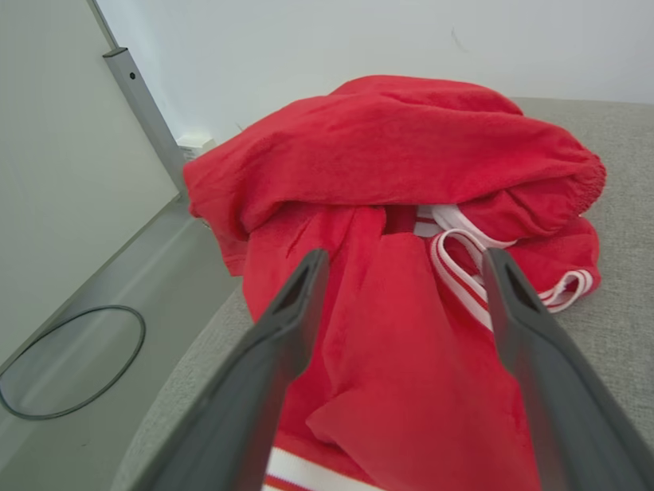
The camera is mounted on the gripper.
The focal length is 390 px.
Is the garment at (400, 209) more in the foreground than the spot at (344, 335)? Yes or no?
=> no
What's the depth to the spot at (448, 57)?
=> roughly 52.6 cm
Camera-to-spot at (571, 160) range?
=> roughly 16.4 cm
